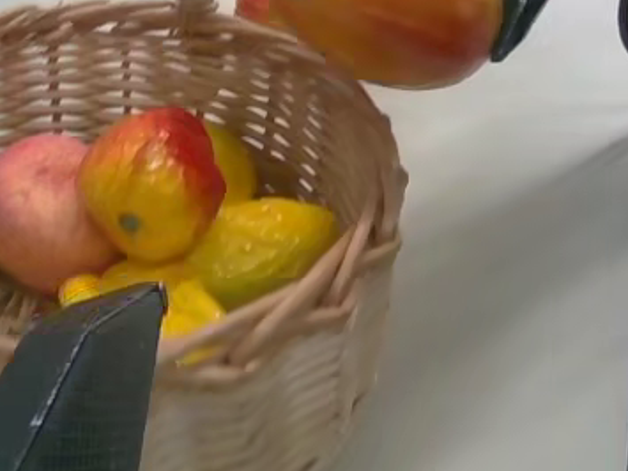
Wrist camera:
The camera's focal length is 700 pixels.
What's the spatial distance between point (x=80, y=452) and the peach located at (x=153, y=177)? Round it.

Around 17 cm.

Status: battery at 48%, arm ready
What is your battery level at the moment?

48%

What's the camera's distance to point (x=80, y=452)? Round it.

I'd estimate 7 cm.

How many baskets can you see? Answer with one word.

One

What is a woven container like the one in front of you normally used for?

Holding or carrying things

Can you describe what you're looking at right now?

A wicker basket holding yellow, red and pinkish fruit stands on a pale surface, with another red-orange fruit near the top and dark gripper parts at the edges.

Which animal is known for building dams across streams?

The beaver

